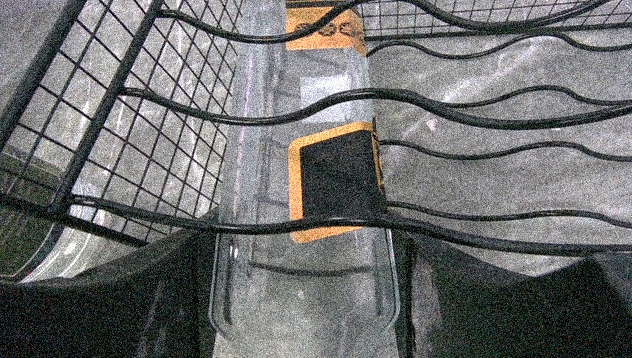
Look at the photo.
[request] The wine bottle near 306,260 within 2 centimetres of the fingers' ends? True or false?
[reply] False.
